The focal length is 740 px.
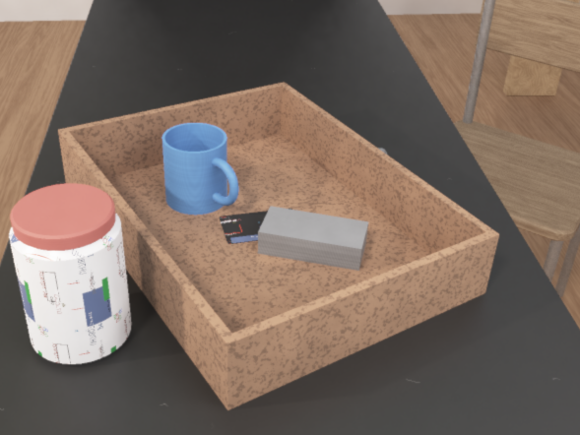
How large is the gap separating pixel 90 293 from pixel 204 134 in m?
0.305

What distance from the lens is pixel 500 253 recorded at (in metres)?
0.818

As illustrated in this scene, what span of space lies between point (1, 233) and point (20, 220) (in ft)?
6.130

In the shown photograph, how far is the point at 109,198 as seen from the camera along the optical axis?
2.060 ft

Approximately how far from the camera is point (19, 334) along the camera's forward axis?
68.8 cm

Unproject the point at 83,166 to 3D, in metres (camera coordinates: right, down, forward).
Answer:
(-0.220, -0.054, 0.804)

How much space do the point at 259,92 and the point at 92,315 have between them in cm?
43.5

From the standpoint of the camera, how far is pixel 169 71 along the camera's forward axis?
1.186m

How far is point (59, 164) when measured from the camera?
0.936m

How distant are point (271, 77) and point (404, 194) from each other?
0.448 meters

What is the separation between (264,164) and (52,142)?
278 mm

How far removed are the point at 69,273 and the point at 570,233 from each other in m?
1.337

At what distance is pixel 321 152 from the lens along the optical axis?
94.2 centimetres

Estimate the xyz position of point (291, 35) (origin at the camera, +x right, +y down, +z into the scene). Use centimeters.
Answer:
(0.4, -32.9, 134.3)

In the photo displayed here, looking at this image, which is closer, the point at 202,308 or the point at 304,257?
the point at 202,308

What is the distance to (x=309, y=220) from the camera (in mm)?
799

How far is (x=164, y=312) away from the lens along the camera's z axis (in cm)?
69.7

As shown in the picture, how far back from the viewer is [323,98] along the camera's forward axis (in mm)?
1129

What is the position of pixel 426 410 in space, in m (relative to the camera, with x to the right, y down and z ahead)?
(0.116, 0.165, 0.627)
